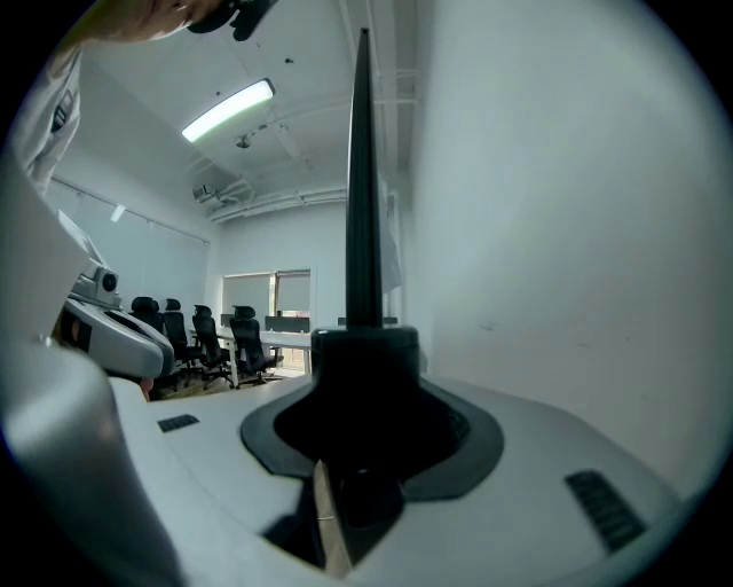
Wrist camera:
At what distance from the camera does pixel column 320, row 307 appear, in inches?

95.8 in

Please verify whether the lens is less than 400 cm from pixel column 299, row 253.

yes

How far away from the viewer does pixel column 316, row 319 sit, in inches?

95.3 in

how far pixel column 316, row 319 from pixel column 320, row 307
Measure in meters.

0.175 m

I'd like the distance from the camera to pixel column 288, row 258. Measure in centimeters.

262.2 cm

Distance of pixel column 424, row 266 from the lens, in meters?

1.772 m

